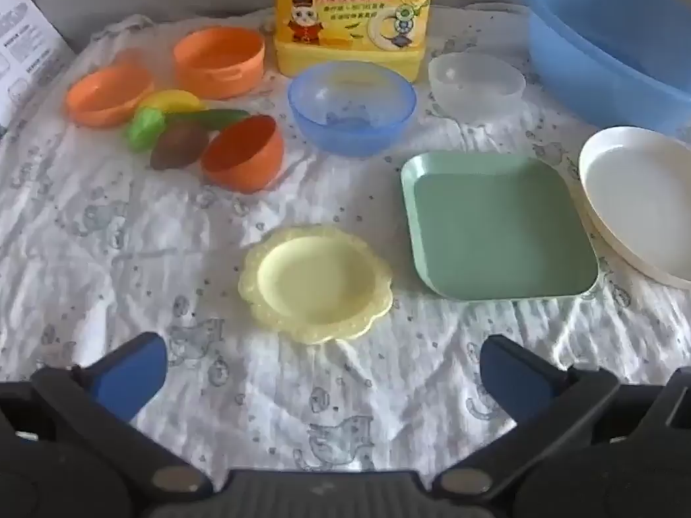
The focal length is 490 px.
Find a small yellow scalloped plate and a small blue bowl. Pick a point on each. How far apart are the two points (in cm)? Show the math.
Small yellow scalloped plate: pixel (314, 284), depth ~ 31.7 cm
Small blue bowl: pixel (354, 109), depth ~ 44.4 cm
Difference in the image plane ~ 14.8 cm
Depth difference = 44.4 - 31.7 = 12.7 cm
Distance = sqrt(difference in the image plane**2 + depth difference**2) = sqrt(14.8**2 + 12.7**2) = 19.5 cm
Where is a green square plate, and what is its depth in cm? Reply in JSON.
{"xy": [493, 222], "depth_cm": 35.7}
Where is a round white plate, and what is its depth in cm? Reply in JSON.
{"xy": [662, 207], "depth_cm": 36.7}
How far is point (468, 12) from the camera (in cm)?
52.9
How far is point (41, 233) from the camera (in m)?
0.349
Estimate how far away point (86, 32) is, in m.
0.605
